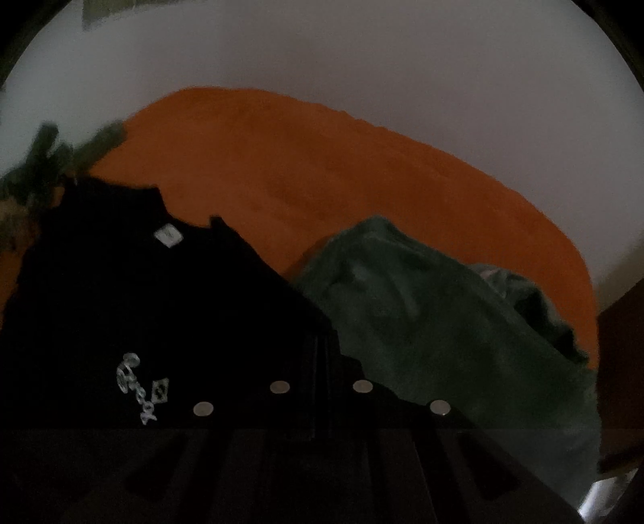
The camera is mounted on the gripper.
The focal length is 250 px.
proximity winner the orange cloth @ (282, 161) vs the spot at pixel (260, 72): The orange cloth @ (282, 161).
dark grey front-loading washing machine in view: No.
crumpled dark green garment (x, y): (423, 323)
